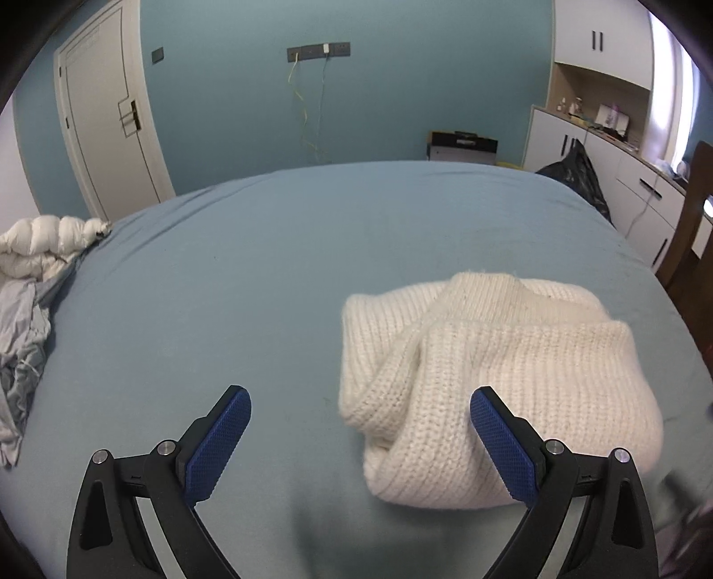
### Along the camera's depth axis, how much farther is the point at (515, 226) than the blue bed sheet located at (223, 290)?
11.1 cm

